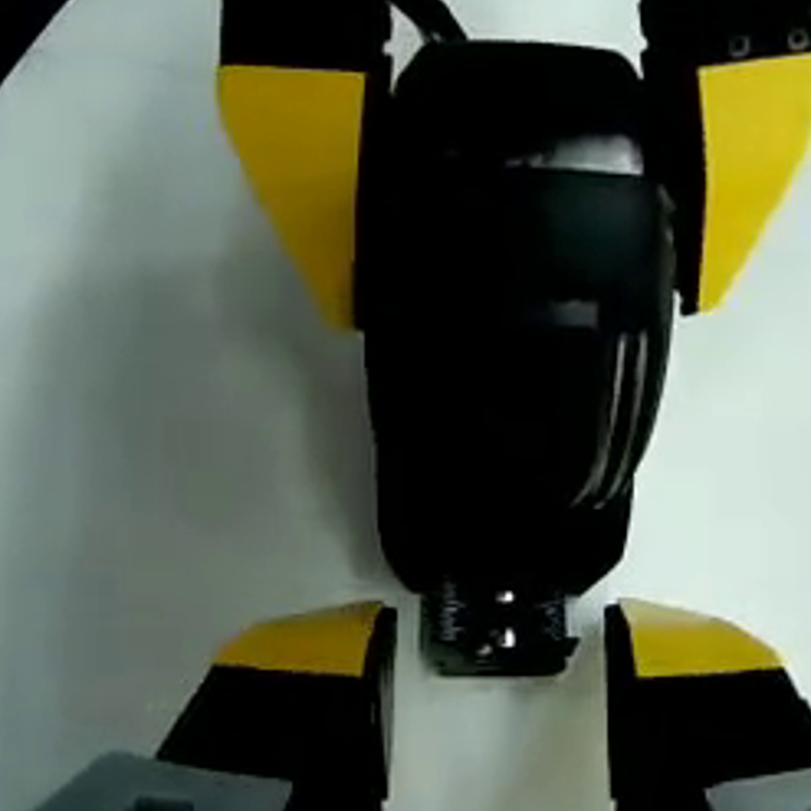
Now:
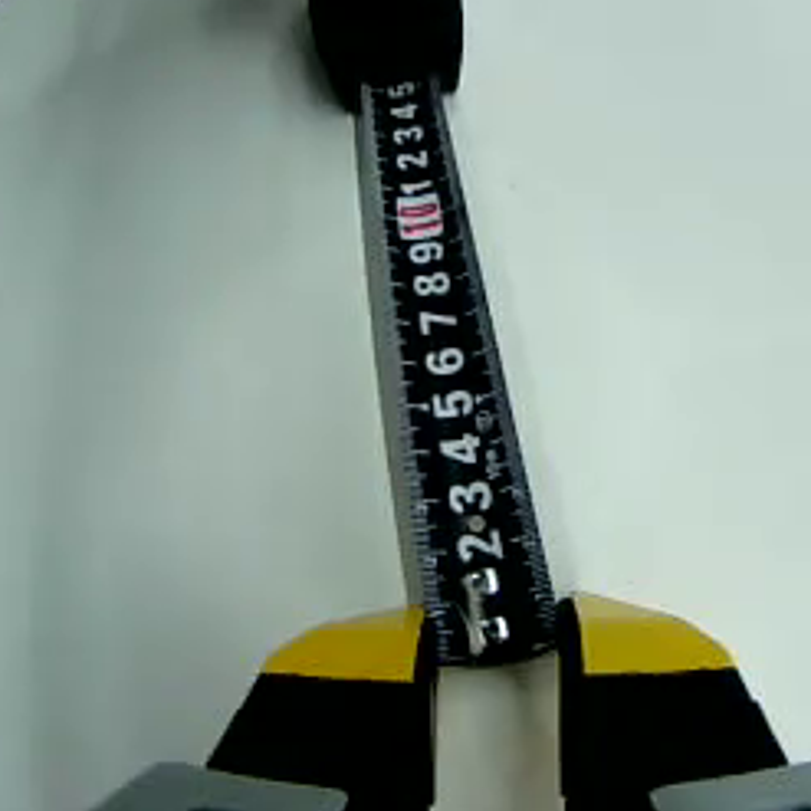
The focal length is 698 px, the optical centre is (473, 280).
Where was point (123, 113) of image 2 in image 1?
[101, 443]
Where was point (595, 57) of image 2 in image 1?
[797, 507]
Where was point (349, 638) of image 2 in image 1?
on the gripper
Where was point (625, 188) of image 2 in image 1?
hidden
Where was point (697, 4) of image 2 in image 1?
out of view
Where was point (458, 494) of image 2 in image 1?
out of view
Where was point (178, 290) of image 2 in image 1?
out of view
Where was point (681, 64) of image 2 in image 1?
out of view
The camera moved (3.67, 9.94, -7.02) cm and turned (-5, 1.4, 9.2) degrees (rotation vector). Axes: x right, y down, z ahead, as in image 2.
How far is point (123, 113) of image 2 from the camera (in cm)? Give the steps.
In image 1: (101, 443)
Lens distortion: too large to triangulate
Depth by eye: about 21.9 cm
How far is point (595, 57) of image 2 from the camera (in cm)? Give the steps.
In image 1: (797, 507)
Lens distortion: too large to triangulate
Depth by eye: about 21.6 cm
